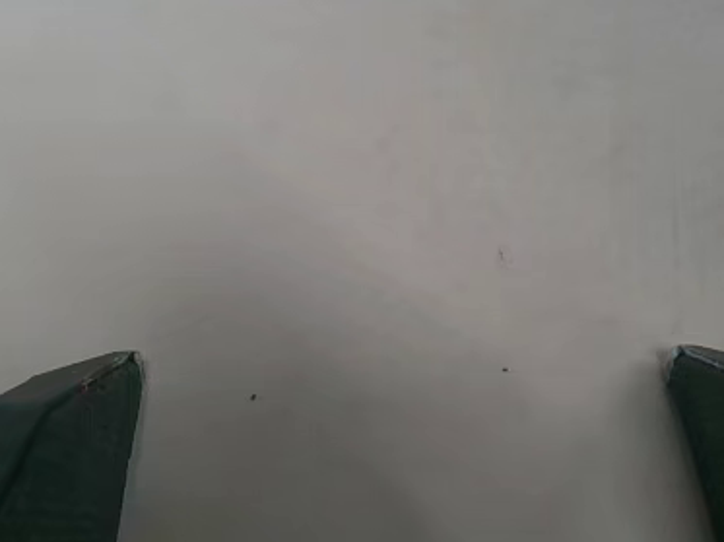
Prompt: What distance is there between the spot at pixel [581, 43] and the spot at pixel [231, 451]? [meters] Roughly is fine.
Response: I get 0.09 m.

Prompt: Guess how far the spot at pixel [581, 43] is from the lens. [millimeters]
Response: The camera is 139 mm from the spot at pixel [581, 43].

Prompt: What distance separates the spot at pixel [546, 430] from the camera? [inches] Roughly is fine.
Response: The camera is 4 in from the spot at pixel [546, 430].

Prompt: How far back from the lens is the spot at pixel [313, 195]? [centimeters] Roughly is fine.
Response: About 12 cm.

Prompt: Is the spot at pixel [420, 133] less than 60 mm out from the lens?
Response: no

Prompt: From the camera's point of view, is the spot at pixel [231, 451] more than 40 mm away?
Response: yes

